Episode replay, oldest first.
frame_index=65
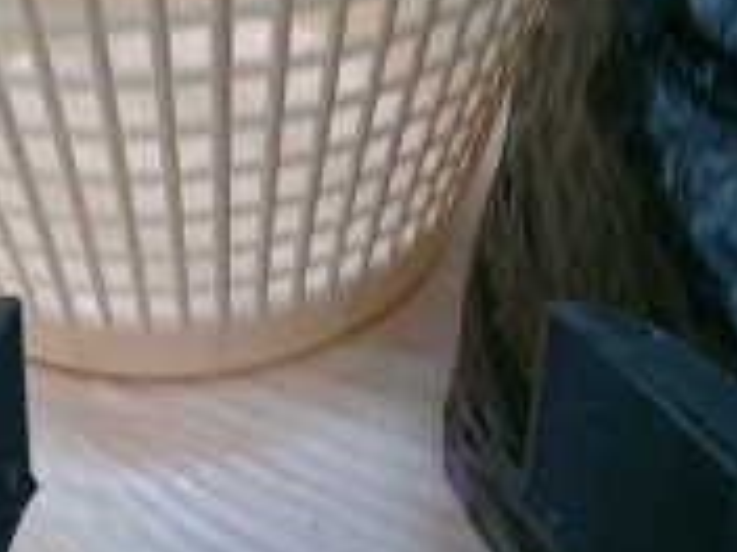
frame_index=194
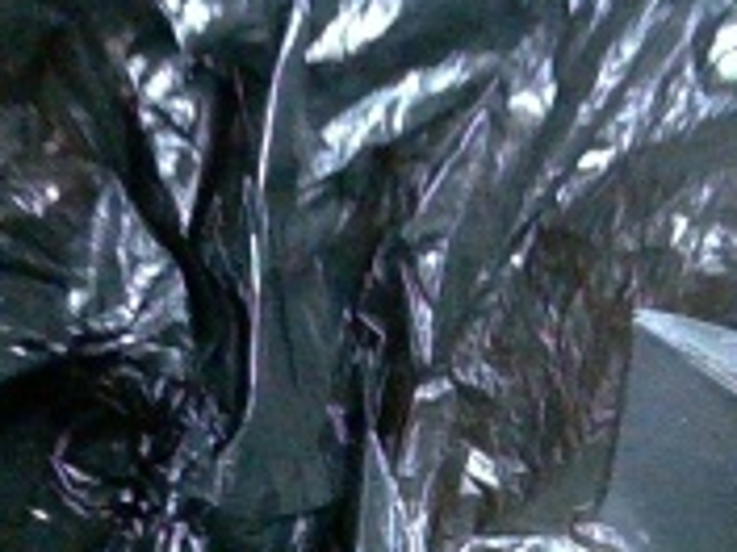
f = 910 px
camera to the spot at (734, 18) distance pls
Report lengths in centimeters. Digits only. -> 16.2
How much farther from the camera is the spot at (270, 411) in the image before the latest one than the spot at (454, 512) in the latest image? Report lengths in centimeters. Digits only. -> 4.9
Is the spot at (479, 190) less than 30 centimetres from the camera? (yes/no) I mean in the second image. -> yes
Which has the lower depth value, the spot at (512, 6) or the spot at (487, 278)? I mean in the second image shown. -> spot at (512, 6)
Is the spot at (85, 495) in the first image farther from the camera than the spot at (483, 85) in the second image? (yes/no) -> yes
